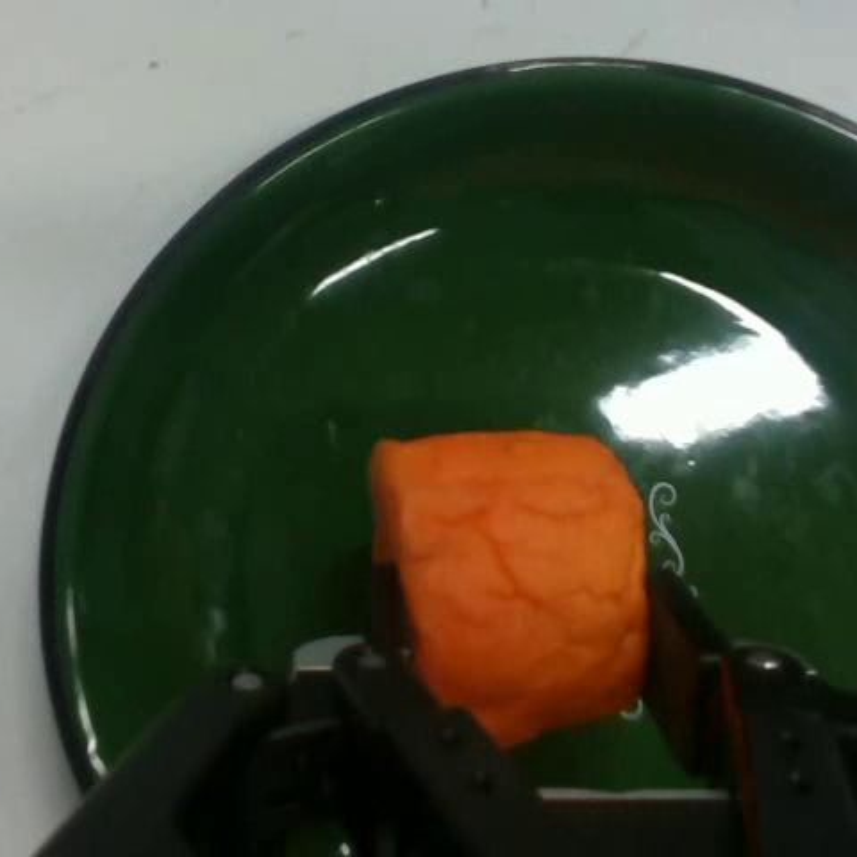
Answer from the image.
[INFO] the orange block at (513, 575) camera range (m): 0.178
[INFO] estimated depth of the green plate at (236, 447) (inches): 10.2
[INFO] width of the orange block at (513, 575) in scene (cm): 4.1
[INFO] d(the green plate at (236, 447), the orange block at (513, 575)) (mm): 99
